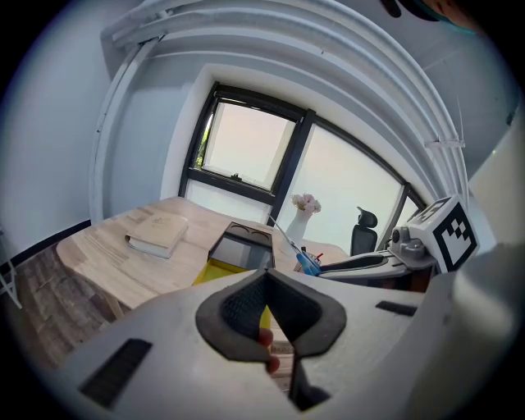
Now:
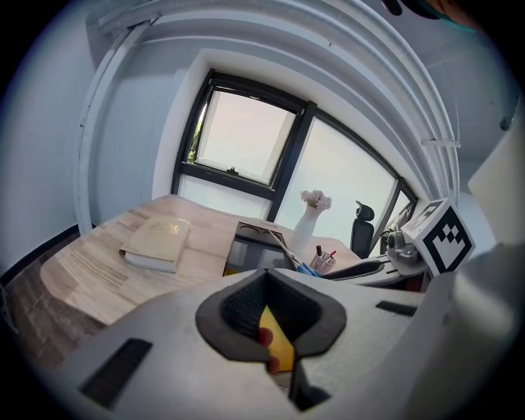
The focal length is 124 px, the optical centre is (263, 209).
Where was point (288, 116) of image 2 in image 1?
[288, 125]
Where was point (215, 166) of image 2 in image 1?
[219, 172]
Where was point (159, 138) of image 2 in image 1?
[168, 146]
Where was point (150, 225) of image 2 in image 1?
[153, 219]
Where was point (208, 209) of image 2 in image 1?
[209, 211]
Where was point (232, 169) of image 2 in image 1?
[235, 175]
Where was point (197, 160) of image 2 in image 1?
[203, 166]
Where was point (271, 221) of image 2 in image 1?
[271, 225]
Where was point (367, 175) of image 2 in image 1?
[371, 181]
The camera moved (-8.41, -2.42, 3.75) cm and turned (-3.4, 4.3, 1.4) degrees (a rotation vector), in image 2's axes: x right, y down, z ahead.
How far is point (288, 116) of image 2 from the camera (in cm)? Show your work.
In image 1: (288, 125)
Lens distortion: too large to triangulate
Estimated depth ≈ 98.2 cm
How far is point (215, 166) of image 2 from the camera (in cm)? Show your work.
In image 1: (219, 172)
Lens distortion: small
With the camera's turn undone = (219, 172) rotated by (3.4, -4.3, -1.4) degrees = (206, 164)
Parallax in x = 206 − 215 = -9 px, too small to triangulate
Estimated depth ≈ 112.6 cm
